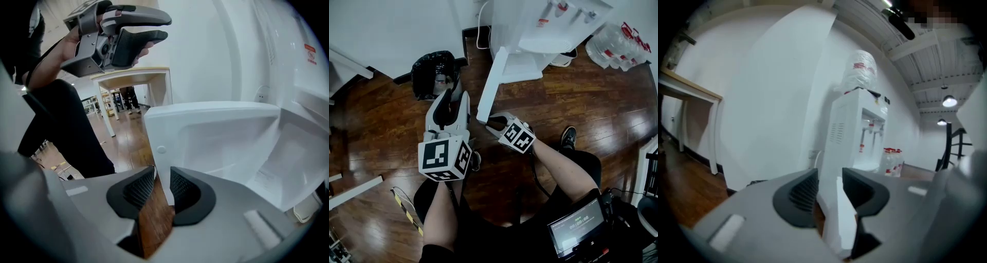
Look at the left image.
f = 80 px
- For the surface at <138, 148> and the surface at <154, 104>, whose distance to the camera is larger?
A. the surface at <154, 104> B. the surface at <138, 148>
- A
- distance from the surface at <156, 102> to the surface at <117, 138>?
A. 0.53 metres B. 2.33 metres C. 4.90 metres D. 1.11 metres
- D
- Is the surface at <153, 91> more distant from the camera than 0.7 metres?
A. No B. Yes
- B
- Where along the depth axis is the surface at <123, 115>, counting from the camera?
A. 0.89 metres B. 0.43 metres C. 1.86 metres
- C
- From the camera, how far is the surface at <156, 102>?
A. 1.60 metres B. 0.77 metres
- A
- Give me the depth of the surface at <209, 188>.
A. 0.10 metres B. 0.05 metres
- B
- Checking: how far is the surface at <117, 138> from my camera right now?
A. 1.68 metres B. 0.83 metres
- B
